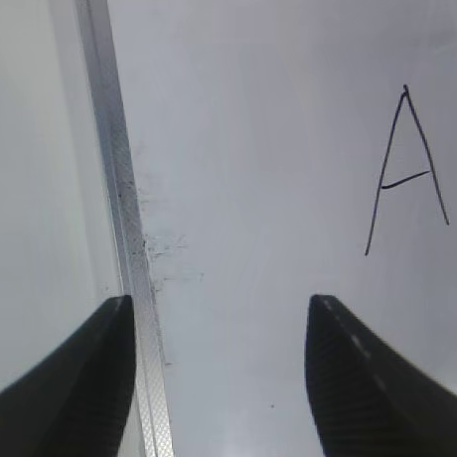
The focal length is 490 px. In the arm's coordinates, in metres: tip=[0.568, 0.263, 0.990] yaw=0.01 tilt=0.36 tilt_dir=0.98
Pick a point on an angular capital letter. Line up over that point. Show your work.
Angular capital letter: pixel (406, 170)
Where the gripper would land: (157, 239)
Gap right in the picture ~ 0.161 m
Gap up in the picture ~ 0.041 m
Picture right, in the arm's axes = (cos(yaw), sin(yaw)) = (cos(0.01), sin(0.01)) = (1.000, 0.010)
Picture up, in the arm's axes = (-sin(yaw), cos(yaw)) = (-0.010, 1.000)
Move = gap right * picture right + gap up * picture up = 0.161 * (1.000, 0.010) + 0.041 * (-0.010, 1.000) = (0.161, 0.043) m
Target = tip + move = (0.568, 0.263) + (0.161, 0.043) = (0.729, 0.306) m
Length of the move = sqrt(0.161**2 + 0.043**2) = 0.167 m
Lined up to begin with (within 0.02 m)? 0.167 >= 0.02, so no
